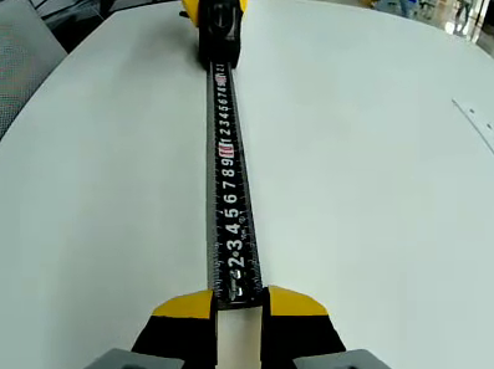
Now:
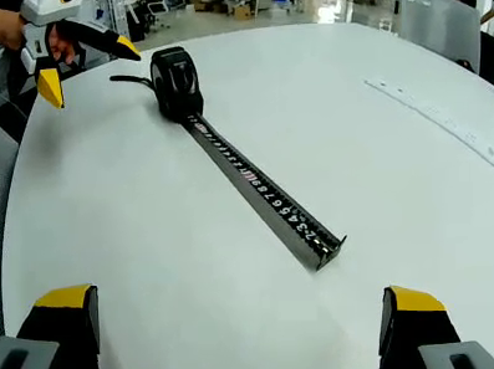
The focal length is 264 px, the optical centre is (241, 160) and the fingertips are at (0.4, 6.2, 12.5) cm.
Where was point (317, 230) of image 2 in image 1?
[249, 260]
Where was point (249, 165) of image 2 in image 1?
[236, 138]
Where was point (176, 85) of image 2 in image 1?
[211, 25]
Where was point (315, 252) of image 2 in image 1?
[221, 286]
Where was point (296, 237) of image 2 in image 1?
[218, 254]
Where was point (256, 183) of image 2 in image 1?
[227, 163]
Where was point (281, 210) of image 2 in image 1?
[227, 210]
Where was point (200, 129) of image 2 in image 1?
[218, 81]
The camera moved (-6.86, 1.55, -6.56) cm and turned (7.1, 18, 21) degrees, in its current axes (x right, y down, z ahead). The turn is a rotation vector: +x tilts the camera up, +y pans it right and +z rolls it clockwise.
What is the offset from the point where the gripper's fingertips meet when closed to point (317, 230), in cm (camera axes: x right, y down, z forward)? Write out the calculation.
In image 1: (249, 260)
Lens distortion: small
With the camera's turn undone = (249, 260) rotated by (-7.1, -18, -21) degrees = (209, 306)
Parallax in x = 209 - 317 = -108 px
Pixels from centre = 209 - 241 = -32 px
Depth = (focal length * move right - pixels from centre * move ahead) / parallax = (264 * (-6.86) - (-32) * (-6.56)) / (-108) = (-1811.04 - 209.92) / (-108) = -2020.96 / (-108) = 18.7 cm
Right of the camera ≈ 5.7 cm
Down from the camera ≈ 5.3 cm
Offset = (right, down, depth) - fingertips = (5.7, 5.3, 18.7) - (0.4, 6.2, 12.5) = (5.3, -0.9, 6.2) cm
If I closed now, would that point be between the fingertips? no
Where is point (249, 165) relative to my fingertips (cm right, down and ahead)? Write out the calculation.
In image 1: (236, 138)
Lens distortion: small
With the camera's turn undone = (236, 138) rotated by (-7.1, -18, -21) degrees = (150, 189)
Parallax in x = 150 - 249 = -99 px
Pixels from centre = 150 - 241 = -91 px
Depth = (focal length * move right - pixels from centre * move ahead) / parallax = (264 * (-6.86) - (-91) * (-6.56)) / (-99) = (-1811.04 - 596.96) / (-99) = -2408 / (-99) = 24.3 cm
Right of the camera = (x - centre x) * depth / focal length = (249 - 241) * 24.3 / 264 = 0.7 cm
Down from the camera = (y - centre y) * depth / focal length = (165 - 160) * 24.3 / 264 = 0.5 cm
Offset = (right, down, depth) - fingertips = (0.7, 0.5, 24.3) - (0.4, 6.2, 12.5) = (0.3, -5.7, 11.8) cm
If I closed now, would that point be between the fingertips? no
